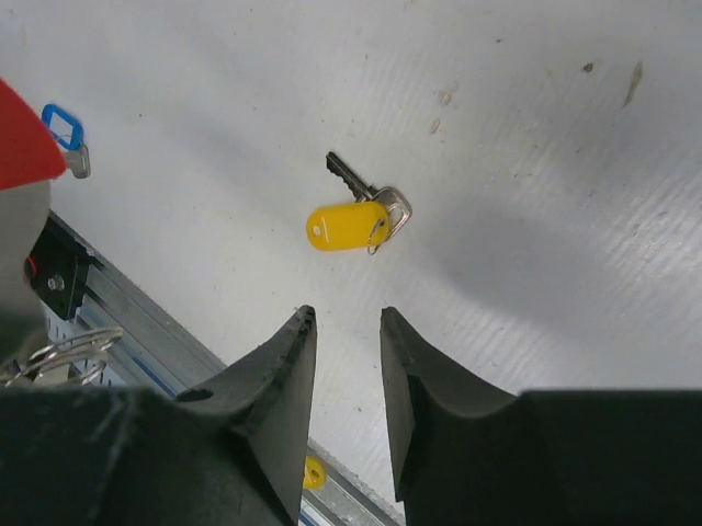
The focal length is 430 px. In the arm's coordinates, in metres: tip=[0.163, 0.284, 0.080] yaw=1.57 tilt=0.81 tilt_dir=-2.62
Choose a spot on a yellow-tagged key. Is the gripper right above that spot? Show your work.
Yellow-tagged key: pixel (357, 225)
Going straight down, the gripper lands at: (413, 278)
Offset right in the picture: about -0.027 m
Offset up in the picture: about 0.025 m
Picture right, in the arm's axes = (cos(yaw), sin(yaw)) = (cos(1.57), sin(1.57)) = (0.001, 1.000)
Picture up, in the arm's axes = (-sin(yaw), cos(yaw)) = (-1.000, 0.001)
Move = offset right * picture right + offset up * picture up = -0.027 * (0.001, 1.000) + 0.025 * (-1.000, 0.001) = (-0.025, -0.027) m
New position = tip + move = (0.163, 0.284) + (-0.025, -0.027) = (0.138, 0.257) m
Length of the move = sqrt((-0.025)^2 + (-0.027)^2) = 0.037 m
Lined up (within 0.02 m)? 0.037 >= 0.02, so no
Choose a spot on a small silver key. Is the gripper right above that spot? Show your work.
Small silver key: pixel (388, 196)
Going straight down, the gripper lands at: (413, 278)
Offset right in the picture: about -0.013 m
Offset up in the picture: about 0.039 m
Picture right, in the arm's axes = (cos(yaw), sin(yaw)) = (cos(1.57), sin(1.57)) = (0.001, 1.000)
Picture up, in the arm's axes = (-sin(yaw), cos(yaw)) = (-1.000, 0.001)
Move = offset right * picture right + offset up * picture up = -0.013 * (0.001, 1.000) + 0.039 * (-1.000, 0.001) = (-0.039, -0.013) m
New position = tip + move = (0.163, 0.284) + (-0.039, -0.013) = (0.124, 0.271) m
Length of the move = sqrt((-0.039)^2 + (-0.013)^2) = 0.041 m
Lined up (within 0.02 m)? 0.041 >= 0.02, so no
